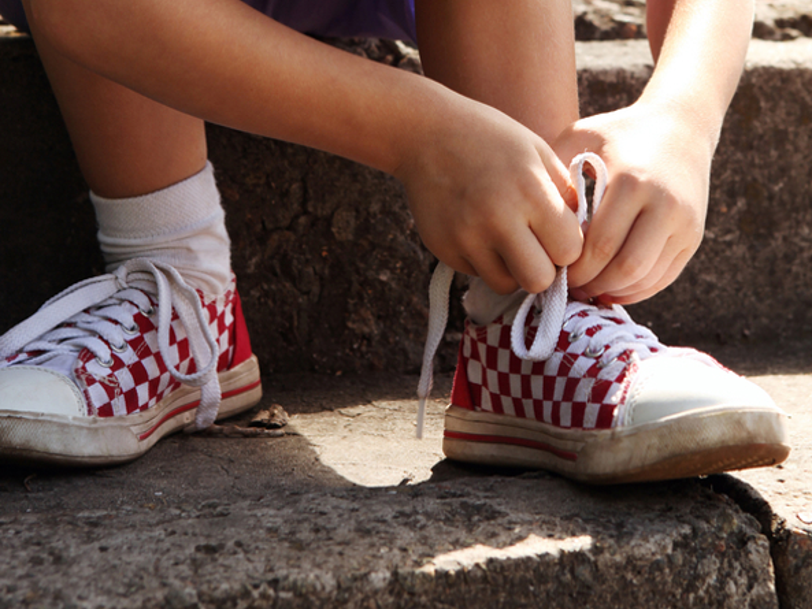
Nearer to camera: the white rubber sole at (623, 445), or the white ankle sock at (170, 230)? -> The white rubber sole
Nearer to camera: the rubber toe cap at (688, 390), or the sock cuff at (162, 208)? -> The rubber toe cap
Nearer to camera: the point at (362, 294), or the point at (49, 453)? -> The point at (49, 453)
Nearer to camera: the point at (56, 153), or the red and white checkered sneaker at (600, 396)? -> The red and white checkered sneaker at (600, 396)
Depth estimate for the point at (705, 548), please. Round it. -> Approx. 22 in
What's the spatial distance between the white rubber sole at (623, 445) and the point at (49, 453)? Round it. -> Approx. 12 in
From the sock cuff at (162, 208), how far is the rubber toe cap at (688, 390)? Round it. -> Approx. 14 in
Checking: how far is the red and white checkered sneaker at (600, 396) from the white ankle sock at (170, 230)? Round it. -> Approx. 12 in
